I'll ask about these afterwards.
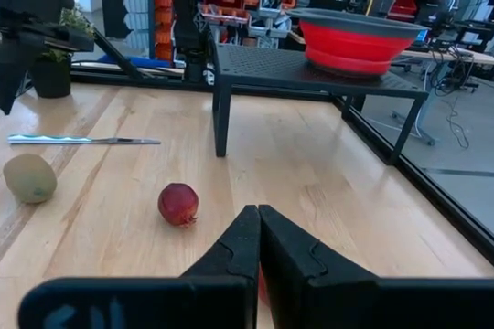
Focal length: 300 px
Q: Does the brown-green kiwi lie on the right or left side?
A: Left
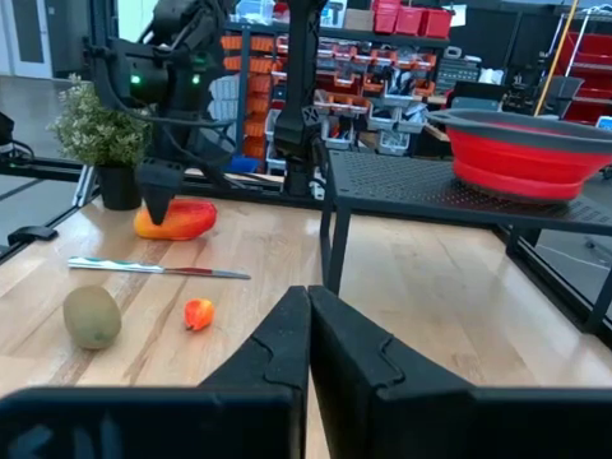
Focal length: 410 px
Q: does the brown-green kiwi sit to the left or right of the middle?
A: Left
